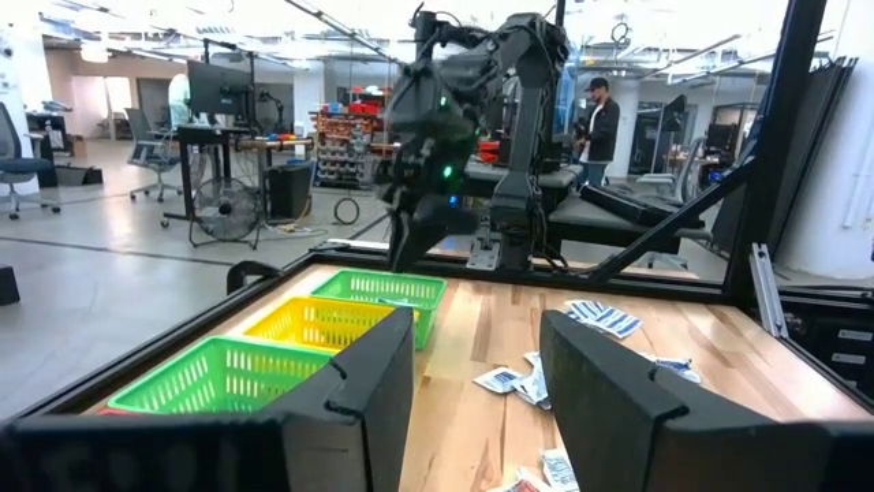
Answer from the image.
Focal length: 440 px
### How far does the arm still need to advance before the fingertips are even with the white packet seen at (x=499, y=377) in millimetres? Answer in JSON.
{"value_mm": 287}

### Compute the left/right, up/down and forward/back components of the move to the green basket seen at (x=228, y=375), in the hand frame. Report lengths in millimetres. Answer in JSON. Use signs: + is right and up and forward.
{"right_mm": -199, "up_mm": -185, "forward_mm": 229}

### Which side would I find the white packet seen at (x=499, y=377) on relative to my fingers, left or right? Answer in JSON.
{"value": "right"}

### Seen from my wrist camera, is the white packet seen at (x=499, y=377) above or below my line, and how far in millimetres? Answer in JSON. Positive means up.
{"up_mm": -229}

